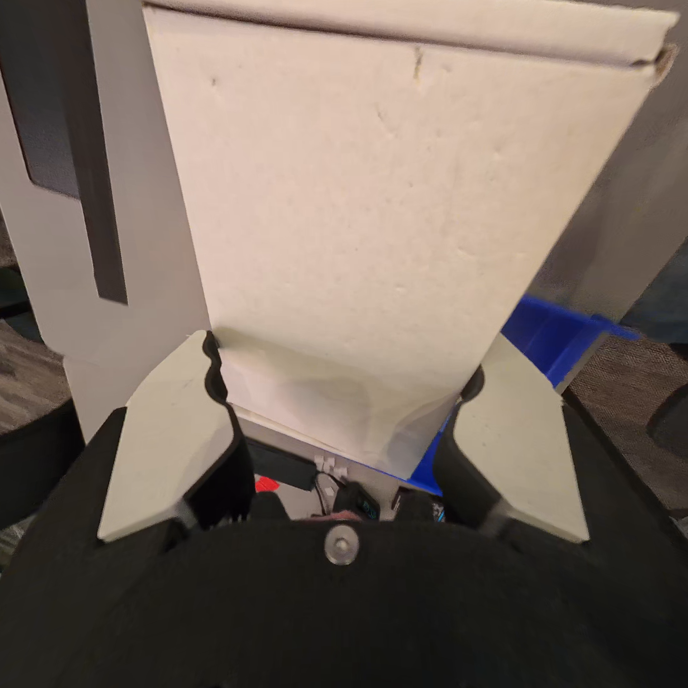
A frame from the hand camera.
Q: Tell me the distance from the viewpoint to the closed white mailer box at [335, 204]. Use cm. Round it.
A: 7 centimeters
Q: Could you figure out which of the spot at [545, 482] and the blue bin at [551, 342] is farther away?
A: The blue bin at [551, 342]
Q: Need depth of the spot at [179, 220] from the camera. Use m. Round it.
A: 0.34 meters
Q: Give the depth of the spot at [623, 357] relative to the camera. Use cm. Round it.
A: 93 centimeters
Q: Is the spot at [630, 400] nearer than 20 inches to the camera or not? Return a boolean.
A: False
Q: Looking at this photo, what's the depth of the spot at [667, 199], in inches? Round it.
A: 9 inches
